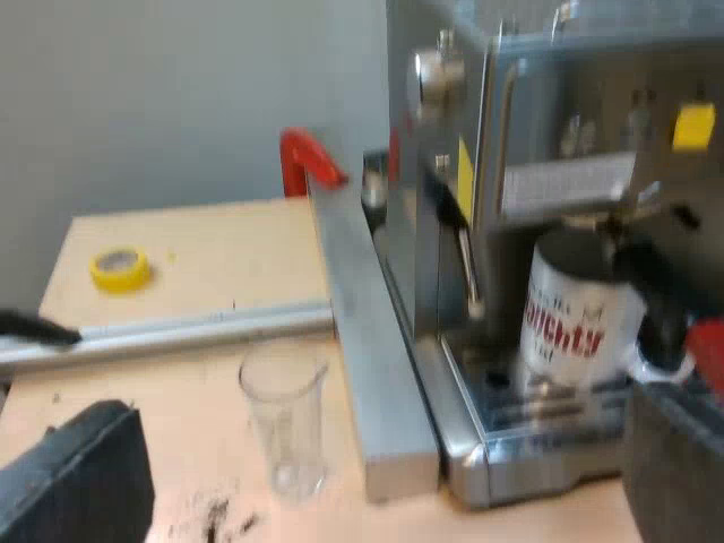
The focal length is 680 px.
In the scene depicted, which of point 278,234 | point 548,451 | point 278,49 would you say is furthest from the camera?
point 278,49

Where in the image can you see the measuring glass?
(283,417)

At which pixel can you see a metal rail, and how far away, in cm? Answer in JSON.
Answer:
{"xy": [369, 328], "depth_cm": 57.2}

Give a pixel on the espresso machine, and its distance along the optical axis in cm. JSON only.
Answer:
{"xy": [532, 102], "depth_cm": 32.0}

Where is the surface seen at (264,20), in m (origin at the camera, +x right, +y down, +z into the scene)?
(-0.132, -0.331, 0.854)

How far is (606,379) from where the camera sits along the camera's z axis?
49.3cm

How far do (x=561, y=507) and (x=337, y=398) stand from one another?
0.19 m

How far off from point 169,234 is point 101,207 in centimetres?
20.1

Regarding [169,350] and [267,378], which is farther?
[169,350]

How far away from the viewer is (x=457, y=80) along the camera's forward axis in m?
0.35

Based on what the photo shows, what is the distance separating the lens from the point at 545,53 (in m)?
0.31

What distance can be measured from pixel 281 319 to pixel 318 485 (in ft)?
0.55

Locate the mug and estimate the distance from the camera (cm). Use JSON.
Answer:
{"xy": [571, 321], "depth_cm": 46.2}

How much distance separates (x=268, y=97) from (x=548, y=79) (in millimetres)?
651

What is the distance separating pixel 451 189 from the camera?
0.39 metres

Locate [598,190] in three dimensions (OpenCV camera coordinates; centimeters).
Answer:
(11.8, -5.1, 35.6)

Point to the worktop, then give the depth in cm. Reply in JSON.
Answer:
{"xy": [192, 244], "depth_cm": 76.4}

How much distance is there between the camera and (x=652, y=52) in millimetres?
317

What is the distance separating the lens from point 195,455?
1.738 feet

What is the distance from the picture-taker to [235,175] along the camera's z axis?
3.129 feet

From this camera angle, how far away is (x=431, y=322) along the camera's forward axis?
1.792ft

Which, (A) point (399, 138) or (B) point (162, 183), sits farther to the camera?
(B) point (162, 183)
